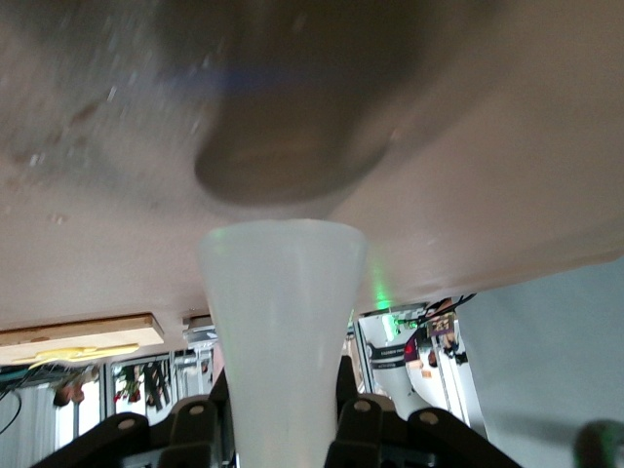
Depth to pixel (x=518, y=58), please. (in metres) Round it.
0.10 metres
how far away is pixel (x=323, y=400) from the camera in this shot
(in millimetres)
118 millimetres
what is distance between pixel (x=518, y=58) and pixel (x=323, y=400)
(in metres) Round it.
0.11 metres
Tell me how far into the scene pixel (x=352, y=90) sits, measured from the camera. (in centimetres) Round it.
10 centimetres
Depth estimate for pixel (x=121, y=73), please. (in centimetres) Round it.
8 centimetres
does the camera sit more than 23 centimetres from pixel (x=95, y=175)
no
